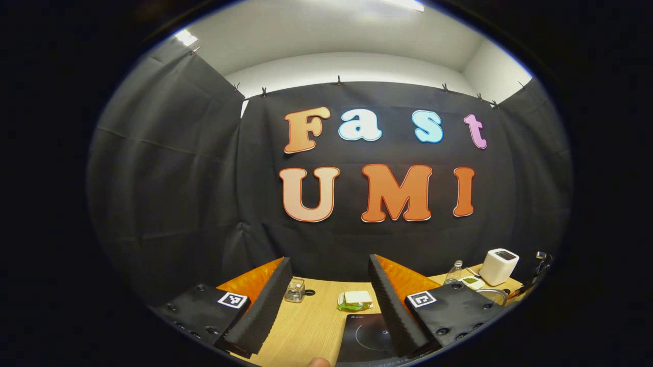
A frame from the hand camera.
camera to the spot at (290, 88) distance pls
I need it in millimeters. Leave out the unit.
1002

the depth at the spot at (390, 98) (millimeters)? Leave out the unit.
816

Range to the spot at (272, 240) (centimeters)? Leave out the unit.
86.0

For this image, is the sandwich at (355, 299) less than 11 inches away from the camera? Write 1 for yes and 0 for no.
0

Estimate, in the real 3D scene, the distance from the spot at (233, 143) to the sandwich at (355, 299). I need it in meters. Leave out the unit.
1.128

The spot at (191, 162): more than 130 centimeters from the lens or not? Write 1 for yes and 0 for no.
0

